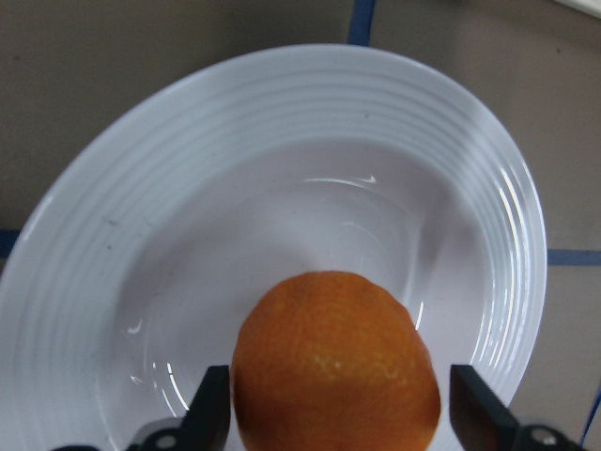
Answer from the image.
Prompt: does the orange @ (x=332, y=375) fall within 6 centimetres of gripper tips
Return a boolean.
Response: True

